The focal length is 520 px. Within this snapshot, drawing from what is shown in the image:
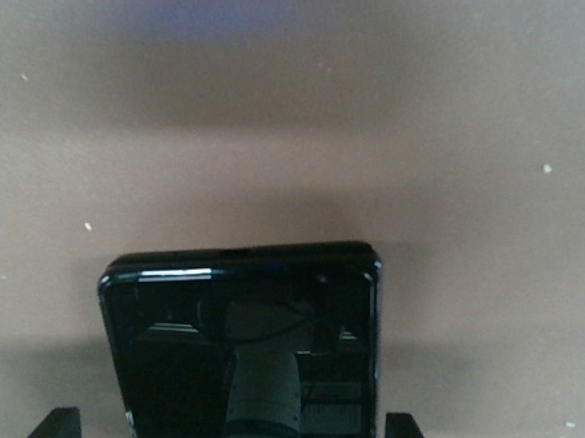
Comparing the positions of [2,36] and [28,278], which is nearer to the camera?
[2,36]

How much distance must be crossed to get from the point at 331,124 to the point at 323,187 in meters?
0.016

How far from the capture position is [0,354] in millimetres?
147

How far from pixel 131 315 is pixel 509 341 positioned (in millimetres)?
105

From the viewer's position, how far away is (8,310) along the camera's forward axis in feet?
0.462

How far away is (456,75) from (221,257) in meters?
0.071

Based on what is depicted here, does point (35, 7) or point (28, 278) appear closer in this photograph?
point (35, 7)

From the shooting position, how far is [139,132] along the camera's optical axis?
0.400 feet

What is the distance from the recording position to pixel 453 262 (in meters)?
0.138

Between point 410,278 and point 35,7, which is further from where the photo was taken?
point 410,278

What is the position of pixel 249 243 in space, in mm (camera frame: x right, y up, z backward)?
(-11, -6, -134)

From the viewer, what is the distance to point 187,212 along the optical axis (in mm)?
130

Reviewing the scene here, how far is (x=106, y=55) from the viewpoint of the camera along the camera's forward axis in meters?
0.115

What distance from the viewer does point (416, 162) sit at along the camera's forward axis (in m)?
0.126

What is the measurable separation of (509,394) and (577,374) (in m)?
0.020

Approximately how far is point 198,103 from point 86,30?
0.094ft

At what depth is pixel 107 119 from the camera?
12.0cm

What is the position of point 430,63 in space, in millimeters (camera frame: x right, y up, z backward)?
(31, 35, -117)

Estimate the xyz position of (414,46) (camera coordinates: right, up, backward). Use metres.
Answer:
(0.027, 0.038, -0.116)

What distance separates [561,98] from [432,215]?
3.9 centimetres

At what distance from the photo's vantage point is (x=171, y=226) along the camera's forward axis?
0.432 ft
